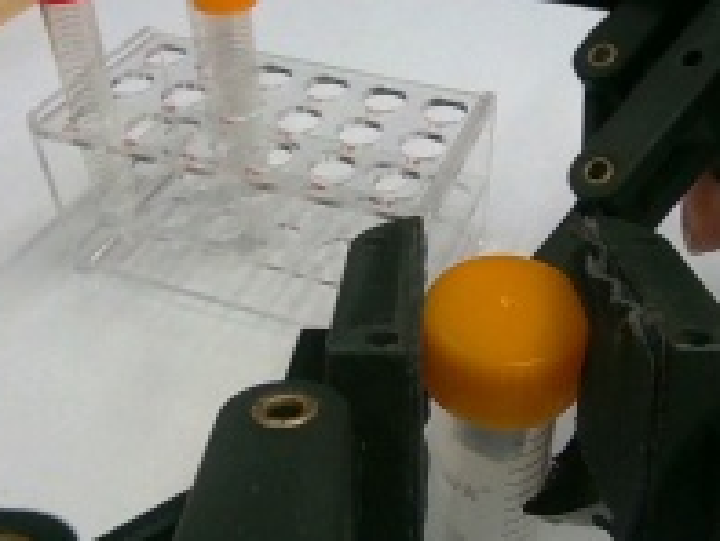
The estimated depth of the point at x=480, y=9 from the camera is 50.9 cm.
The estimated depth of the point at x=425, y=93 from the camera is 30.5 cm.
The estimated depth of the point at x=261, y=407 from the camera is 7.2 cm.
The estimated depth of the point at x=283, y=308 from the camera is 31.3 cm.
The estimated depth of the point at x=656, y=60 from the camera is 13.5 cm.
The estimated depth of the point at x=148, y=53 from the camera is 33.2 cm.
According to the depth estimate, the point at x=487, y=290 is 9.0 cm from the camera.
